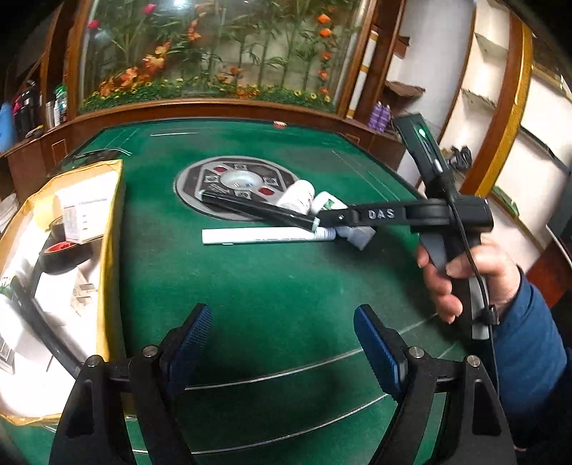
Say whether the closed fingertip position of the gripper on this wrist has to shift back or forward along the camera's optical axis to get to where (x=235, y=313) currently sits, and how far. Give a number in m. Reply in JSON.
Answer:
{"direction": "forward", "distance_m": 0.031}

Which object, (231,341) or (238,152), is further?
(238,152)

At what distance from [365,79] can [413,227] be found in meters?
1.667

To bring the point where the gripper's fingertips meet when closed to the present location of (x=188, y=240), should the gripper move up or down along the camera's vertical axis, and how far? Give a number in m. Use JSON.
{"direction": "up", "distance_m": 0.041}

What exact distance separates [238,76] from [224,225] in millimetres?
1253

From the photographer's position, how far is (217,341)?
5.57 inches

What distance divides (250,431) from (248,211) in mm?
209

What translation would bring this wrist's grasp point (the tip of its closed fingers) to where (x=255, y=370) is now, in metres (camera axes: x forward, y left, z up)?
(0.001, 0.019, -0.049)

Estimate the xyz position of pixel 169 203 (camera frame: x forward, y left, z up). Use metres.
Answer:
(0.241, 0.139, 0.053)

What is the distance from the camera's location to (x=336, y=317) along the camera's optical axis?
17.8 centimetres

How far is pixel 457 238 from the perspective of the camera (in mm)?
140

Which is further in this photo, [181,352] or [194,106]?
[194,106]

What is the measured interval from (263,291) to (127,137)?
52.9 cm

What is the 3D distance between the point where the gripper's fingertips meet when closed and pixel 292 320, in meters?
0.045

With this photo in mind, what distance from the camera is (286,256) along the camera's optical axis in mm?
219

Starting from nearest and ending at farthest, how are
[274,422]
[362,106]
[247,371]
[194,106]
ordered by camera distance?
[274,422]
[247,371]
[194,106]
[362,106]

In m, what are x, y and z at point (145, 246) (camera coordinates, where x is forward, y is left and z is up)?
(0.186, 0.135, 0.000)

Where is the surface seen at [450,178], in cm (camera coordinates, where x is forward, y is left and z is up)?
(13.1, -13.4, 5.5)

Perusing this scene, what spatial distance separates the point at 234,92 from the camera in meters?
1.034

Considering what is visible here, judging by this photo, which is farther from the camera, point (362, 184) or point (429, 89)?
point (429, 89)

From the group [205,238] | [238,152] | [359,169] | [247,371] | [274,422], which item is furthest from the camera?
[359,169]

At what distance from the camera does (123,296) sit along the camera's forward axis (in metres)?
0.143

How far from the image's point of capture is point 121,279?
15.3 centimetres

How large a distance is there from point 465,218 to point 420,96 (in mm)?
1791

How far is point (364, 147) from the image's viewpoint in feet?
4.462

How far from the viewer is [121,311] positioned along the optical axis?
133mm
